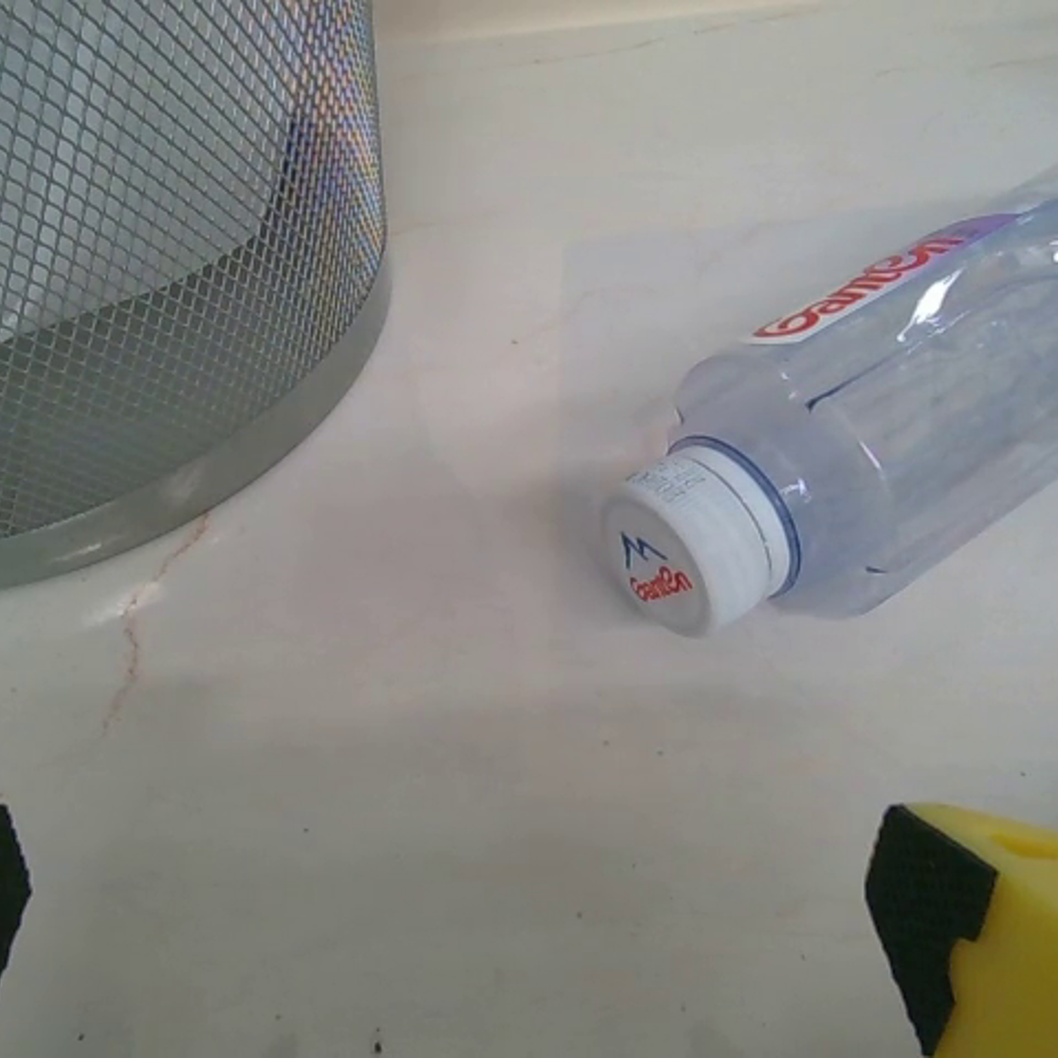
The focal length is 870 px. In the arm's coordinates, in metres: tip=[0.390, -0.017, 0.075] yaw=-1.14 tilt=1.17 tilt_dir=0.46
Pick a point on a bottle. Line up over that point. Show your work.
Bottle: pixel (851, 441)
Where the gripper would land: (466, 989)
Gap right in the image: about 0.070 m
Gap up in the image: about 0.071 m
Image right, in the arm's axes = (cos(yaw), sin(yaw)) = (cos(-1.14), sin(-1.14)) = (0.418, -0.909)
Image up, in the arm's axes = (-sin(yaw), cos(yaw)) = (0.909, 0.418)
Move = gap right * image right + gap up * image up = 0.070 * (0.418, -0.909) + 0.071 * (0.909, 0.418) = (0.094, -0.034) m
Target = tip + move = (0.390, -0.017) + (0.094, -0.034) = (0.484, -0.051) m
Length of the move = sqrt(0.094^2 + (-0.034)^2) = 0.100 m
Already lined up (within 0.02 m)? 0.100 >= 0.02, so no
